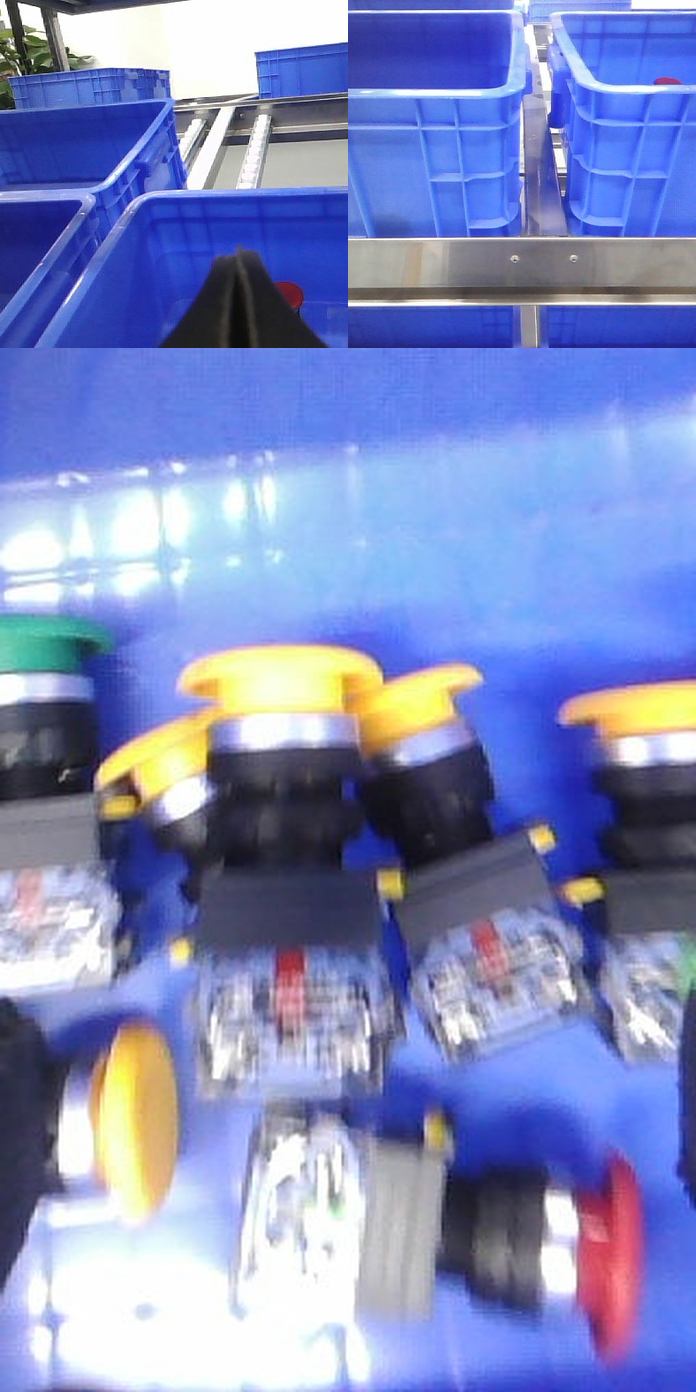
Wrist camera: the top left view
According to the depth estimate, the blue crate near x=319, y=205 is 44.9 cm from the camera.
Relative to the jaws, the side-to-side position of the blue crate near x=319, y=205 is 9.2 cm right.
